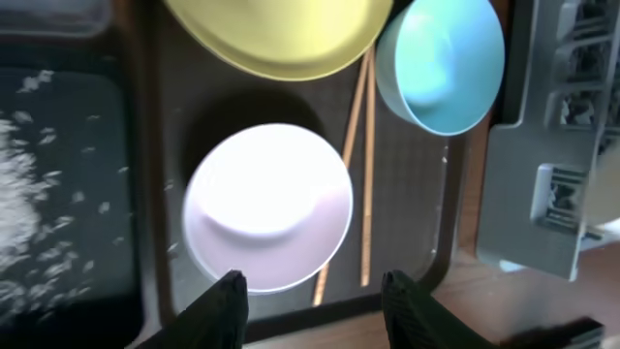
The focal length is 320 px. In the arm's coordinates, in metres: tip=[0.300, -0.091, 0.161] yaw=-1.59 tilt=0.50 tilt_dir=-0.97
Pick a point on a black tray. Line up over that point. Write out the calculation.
Black tray: pixel (216, 100)
Spot straight below the gripper: (225, 184)
Gap right in the picture ~ -0.004 m
Gap up in the picture ~ 0.064 m
Picture right, in the arm's axes = (cos(yaw), sin(yaw)) = (cos(-1.59), sin(-1.59)) = (-0.019, -1.000)
Picture up, in the arm's axes = (-sin(yaw), cos(yaw)) = (1.000, -0.019)
Move = gap right * picture right + gap up * picture up = -0.004 * (-0.019, -1.000) + 0.064 * (1.000, -0.019) = (0.064, 0.003) m
Target = tip + move = (0.300, -0.091) + (0.064, 0.003) = (0.364, -0.088) m
Length of the move = sqrt(0.064**2 + 0.003**2) = 0.064 m
Lined up already (within 0.02 m)? 0.064 >= 0.02, so no
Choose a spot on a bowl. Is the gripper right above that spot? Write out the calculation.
Bowl: pixel (440, 48)
Spot straight below the gripper: (225, 184)
Gap right in the picture ~ 0.204 m
Gap up in the picture ~ 0.119 m
Picture right, in the arm's axes = (cos(yaw), sin(yaw)) = (cos(-1.59), sin(-1.59)) = (-0.019, -1.000)
Picture up, in the arm's axes = (-sin(yaw), cos(yaw)) = (1.000, -0.019)
Move = gap right * picture right + gap up * picture up = 0.204 * (-0.019, -1.000) + 0.119 * (1.000, -0.019) = (0.115, -0.206) m
Target = tip + move = (0.300, -0.091) + (0.115, -0.206) = (0.415, -0.297) m
Length of the move = sqrt(0.115**2 + (-0.206)**2) = 0.236 m
Lined up (within 0.02 m)? 0.236 >= 0.02, so no
